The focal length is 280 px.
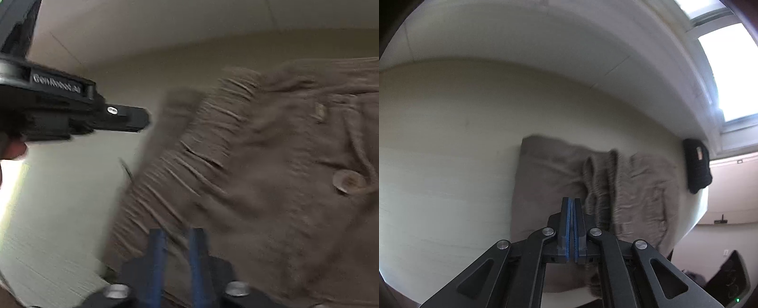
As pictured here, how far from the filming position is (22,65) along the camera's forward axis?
10.9cm

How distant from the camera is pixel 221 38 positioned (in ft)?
1.432

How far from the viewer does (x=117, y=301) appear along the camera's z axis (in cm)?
6.8

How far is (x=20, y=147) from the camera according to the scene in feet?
0.491

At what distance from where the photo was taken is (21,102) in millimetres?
118

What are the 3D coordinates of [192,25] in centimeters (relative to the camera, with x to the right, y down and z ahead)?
(0.8, -21.4, 42.6)

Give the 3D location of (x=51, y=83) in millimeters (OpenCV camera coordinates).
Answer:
(-68, -36, 121)

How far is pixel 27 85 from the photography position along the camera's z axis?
110 millimetres

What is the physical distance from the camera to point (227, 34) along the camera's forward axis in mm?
424

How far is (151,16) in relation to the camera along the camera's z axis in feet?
1.374

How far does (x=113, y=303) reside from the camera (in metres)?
0.066

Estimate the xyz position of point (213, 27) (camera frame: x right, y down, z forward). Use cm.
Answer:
(4.2, -20.9, 42.0)
